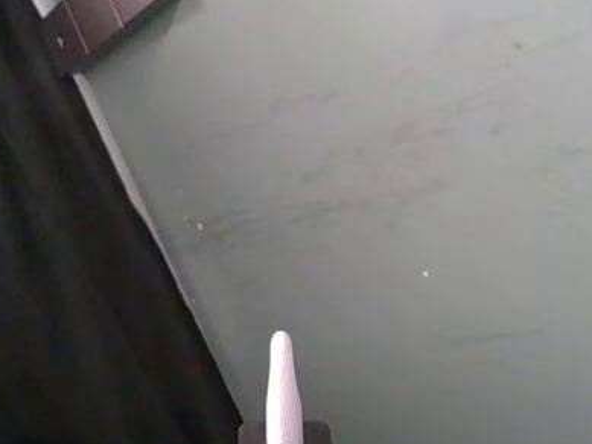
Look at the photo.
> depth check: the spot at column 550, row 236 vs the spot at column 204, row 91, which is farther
spot at column 204, row 91
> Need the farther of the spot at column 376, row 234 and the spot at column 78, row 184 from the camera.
spot at column 78, row 184
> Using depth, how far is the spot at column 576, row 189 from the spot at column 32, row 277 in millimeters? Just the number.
741
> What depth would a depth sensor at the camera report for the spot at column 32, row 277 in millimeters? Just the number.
887
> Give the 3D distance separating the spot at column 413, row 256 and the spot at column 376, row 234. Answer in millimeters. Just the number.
51
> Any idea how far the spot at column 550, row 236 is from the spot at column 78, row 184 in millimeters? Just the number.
662
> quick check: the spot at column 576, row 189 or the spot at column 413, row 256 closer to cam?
spot at column 576, row 189
